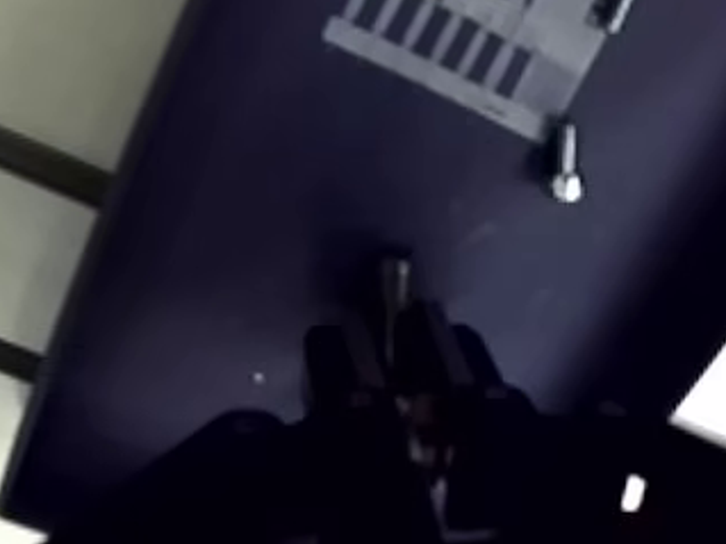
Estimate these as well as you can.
Report the depth value at the tray near 253,158. Measure in metres.
0.166 m

how far away is the bolt near 394,278 from the tray near 253,158
Measure in metres.
0.038 m

How much extra depth does the point at 153,449 have over the point at 12,53 in metres?
0.046 m

What is the depth value of the bolt near 394,278 in metres?
0.179 m

What's the 3D distance the point at 624,294 to the point at 520,28 in metres?
0.067 m

